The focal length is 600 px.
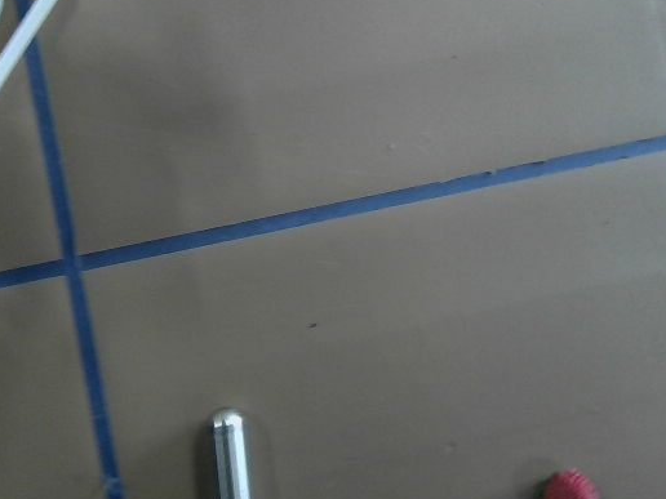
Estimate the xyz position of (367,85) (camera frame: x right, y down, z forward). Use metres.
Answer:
(0.022, -0.104, 0.380)

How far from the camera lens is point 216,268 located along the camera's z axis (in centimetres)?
36.8

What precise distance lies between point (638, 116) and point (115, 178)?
0.335 m

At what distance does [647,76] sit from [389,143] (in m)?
0.176

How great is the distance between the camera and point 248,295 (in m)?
0.368

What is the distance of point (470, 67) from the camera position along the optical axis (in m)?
0.385

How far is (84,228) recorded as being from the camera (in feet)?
1.191

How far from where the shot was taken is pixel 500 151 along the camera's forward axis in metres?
0.384

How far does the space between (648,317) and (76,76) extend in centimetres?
38.9

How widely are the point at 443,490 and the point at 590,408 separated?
10.7cm

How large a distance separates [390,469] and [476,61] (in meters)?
0.263

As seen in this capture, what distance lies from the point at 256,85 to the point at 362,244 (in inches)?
4.69

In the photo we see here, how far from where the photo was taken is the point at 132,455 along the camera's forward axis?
1.176 ft

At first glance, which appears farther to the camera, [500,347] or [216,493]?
[500,347]

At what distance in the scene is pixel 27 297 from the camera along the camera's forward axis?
0.359 m

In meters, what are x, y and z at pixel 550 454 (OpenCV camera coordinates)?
(0.136, 0.129, 0.376)

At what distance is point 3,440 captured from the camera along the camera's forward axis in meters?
0.353

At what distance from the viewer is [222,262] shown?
368 millimetres

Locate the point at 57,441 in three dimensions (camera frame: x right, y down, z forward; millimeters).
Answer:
(-164, 115, 356)

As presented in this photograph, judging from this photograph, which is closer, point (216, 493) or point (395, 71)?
point (216, 493)
